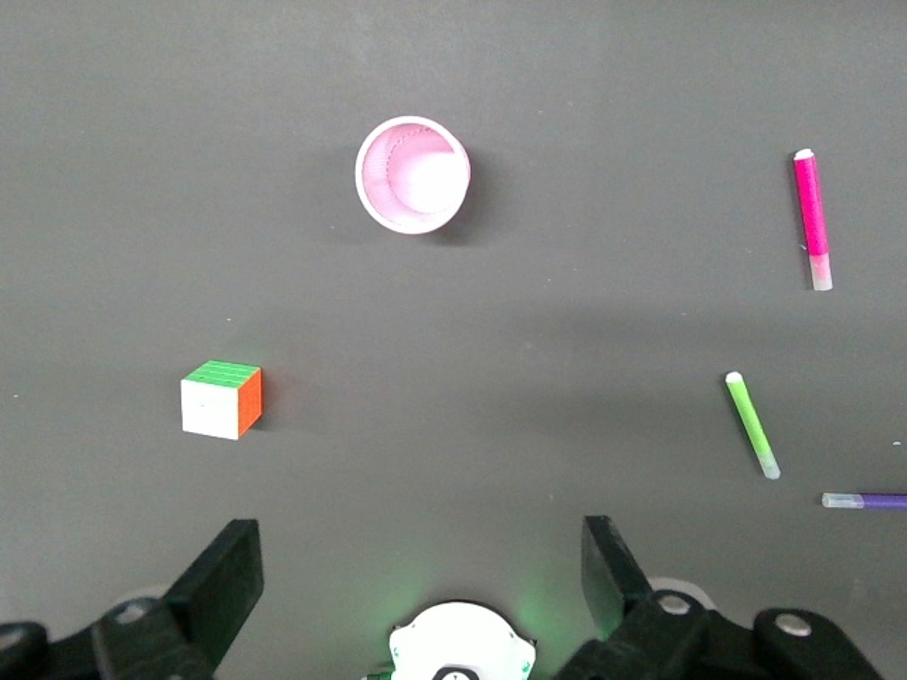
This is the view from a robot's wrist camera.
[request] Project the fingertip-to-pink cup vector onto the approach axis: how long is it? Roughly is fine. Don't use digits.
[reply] fifteen inches
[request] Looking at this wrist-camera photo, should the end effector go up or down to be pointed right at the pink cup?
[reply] up
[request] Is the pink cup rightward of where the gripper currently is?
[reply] no
